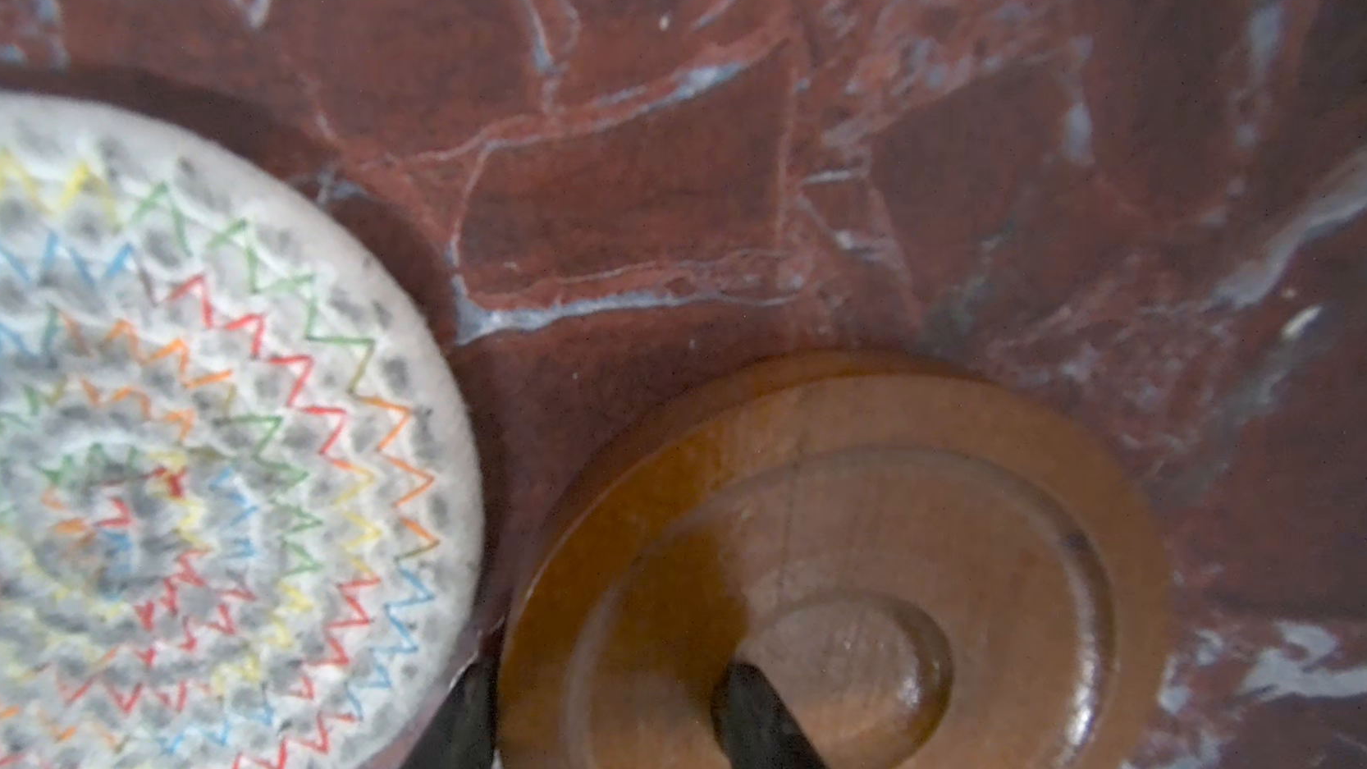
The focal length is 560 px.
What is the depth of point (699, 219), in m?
0.077
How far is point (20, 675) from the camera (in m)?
0.085
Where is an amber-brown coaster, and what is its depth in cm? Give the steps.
Position in the image: (855, 520)
Edges: (517, 607), (1165, 607)
Span in pixels = 1165 - 517 = 648 px
True span ≈ 10.3 cm
Distance from the camera = focal length * true span / span in pixels = 560 * 10.3 / 648 = 8.9 cm
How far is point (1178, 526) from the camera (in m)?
0.096
